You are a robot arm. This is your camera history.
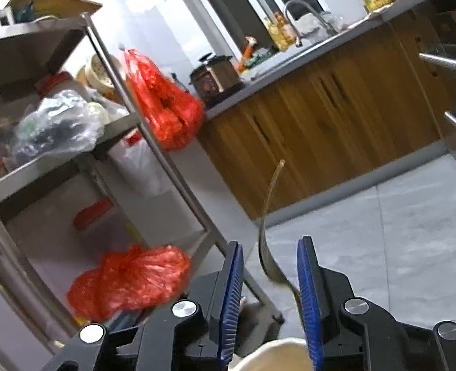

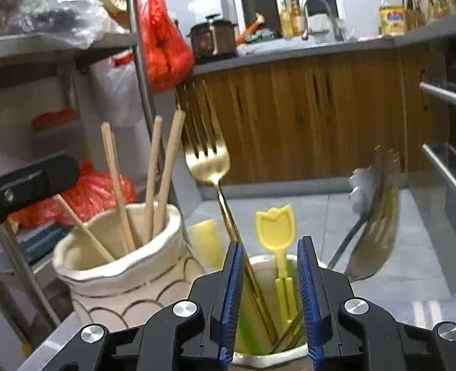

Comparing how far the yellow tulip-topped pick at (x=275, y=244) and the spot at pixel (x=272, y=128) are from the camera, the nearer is the yellow tulip-topped pick at (x=275, y=244).
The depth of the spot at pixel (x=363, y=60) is 1.271 metres.
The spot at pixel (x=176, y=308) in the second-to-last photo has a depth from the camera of 0.086 metres.
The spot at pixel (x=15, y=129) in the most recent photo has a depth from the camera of 0.765 metres.
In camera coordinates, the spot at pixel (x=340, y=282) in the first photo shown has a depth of 0.092 metres.
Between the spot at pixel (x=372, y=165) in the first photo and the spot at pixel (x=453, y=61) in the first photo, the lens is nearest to the spot at pixel (x=453, y=61) in the first photo.
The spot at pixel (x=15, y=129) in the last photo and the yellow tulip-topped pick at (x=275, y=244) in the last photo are 0.925 metres apart.
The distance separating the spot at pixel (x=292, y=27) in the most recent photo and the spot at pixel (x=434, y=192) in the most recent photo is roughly 1.452 metres.
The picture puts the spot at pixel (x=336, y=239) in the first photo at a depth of 1.331 metres.
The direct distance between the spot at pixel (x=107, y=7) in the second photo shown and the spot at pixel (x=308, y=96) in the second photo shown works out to 1.039 metres.
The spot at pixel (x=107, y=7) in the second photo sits 1.090 metres from the camera.
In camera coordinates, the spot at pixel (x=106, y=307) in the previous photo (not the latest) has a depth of 0.651 metres.
